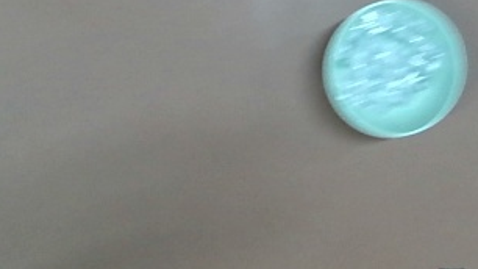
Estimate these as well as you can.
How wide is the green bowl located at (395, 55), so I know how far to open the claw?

Approximately 144 millimetres.

